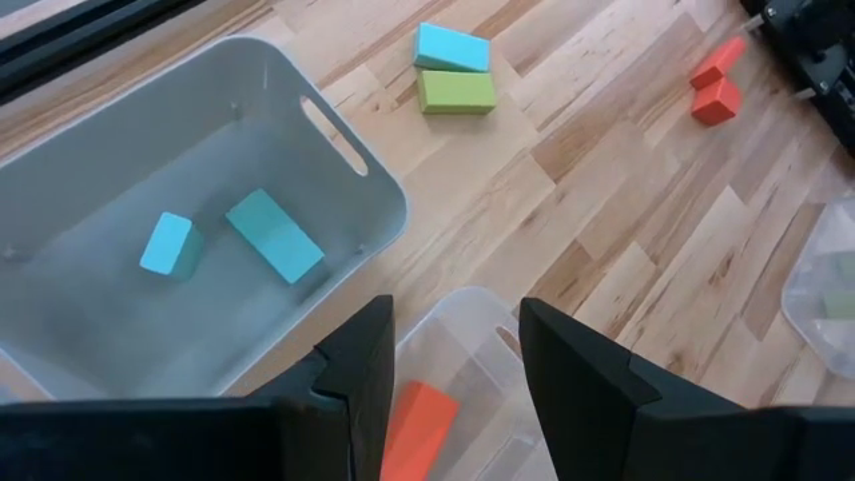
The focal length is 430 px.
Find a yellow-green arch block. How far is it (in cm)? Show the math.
Location: (456, 92)
Edge pixels: (457, 72), (457, 112)
Apparent span = 112 - 72 = 40 px
Actual span ≈ 3.3 cm
Depth = focal length × actual span / apparent span = 430 × 3.3 / 40 = 35.5 cm
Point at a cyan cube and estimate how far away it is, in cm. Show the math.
Location: (174, 249)
Edge pixels: (163, 274), (187, 220)
Apparent span = √((187 - 163)² + (274 - 220)²) = 59 px
Actual span ≈ 2.9 cm
Depth = focal length × actual span / apparent span = 430 × 2.9 / 59 = 21.1 cm
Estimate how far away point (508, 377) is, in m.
0.34
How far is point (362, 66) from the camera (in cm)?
33.7
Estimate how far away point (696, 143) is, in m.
0.45
